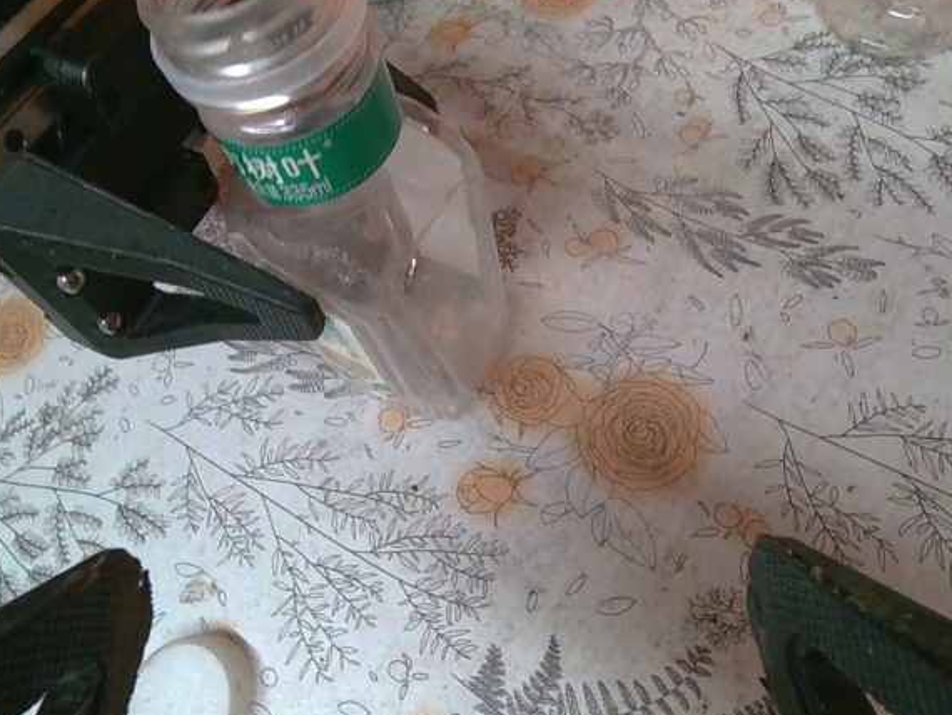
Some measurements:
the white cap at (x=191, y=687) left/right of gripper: Left
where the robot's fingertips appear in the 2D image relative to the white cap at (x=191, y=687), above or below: Above
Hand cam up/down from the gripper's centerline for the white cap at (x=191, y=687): Down
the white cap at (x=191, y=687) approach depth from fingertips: 3 inches
